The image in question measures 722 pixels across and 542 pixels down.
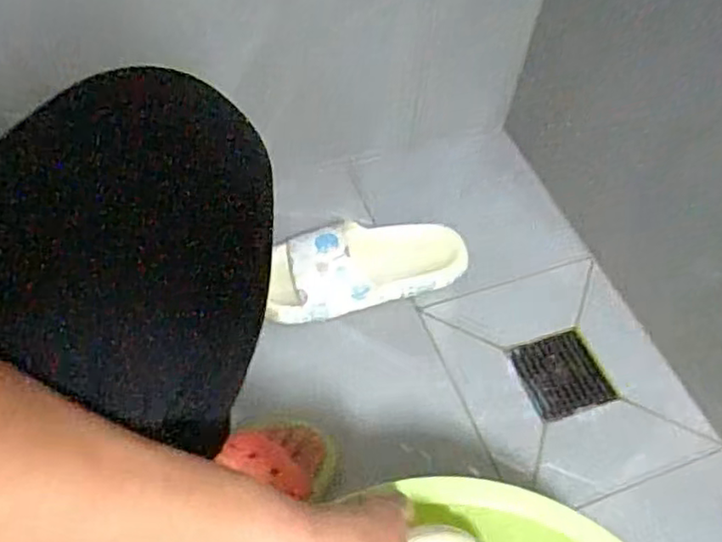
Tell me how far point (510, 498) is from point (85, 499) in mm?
327

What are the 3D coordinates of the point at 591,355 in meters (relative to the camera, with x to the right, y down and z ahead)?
(0.275, 0.101, 0.785)

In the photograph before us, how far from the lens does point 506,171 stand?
92.1cm

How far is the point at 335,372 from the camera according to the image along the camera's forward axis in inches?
28.93

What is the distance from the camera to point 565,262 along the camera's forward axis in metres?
0.866

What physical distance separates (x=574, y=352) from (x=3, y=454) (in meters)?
0.661

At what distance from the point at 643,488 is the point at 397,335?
0.306m

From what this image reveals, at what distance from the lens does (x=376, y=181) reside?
0.887 m

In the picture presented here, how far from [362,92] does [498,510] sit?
561 mm

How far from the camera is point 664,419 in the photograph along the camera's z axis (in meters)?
0.736

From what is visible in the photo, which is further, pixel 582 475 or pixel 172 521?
pixel 582 475

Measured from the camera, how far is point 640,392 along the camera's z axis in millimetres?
754

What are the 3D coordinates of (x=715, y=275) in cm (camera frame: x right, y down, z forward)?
(43.2, 0.6, 80.2)

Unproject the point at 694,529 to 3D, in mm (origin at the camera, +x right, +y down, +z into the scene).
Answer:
(350, 272, 693)

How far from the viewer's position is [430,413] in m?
0.724

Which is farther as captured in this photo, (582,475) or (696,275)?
(696,275)

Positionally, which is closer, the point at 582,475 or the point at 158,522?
the point at 158,522

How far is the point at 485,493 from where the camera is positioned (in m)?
0.499

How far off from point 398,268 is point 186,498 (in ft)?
1.649

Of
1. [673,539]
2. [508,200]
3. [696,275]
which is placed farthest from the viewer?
[508,200]

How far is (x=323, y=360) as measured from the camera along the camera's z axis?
74.0 cm

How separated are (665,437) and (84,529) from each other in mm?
637

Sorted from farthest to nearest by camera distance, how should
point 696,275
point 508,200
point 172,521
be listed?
point 508,200 → point 696,275 → point 172,521
